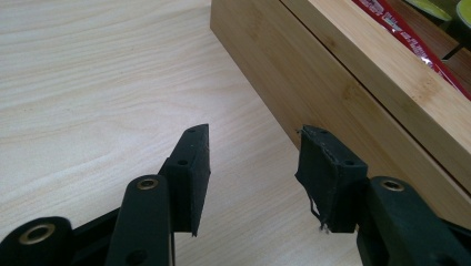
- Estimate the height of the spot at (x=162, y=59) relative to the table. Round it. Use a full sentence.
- Measured up from the table, the spot at (x=162, y=59) is at 0 inches.
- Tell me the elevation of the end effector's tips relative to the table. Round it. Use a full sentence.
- To bring its tips level with the table, the hand must descend 2 inches.
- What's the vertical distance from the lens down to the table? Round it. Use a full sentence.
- The camera is 6 inches above the table.
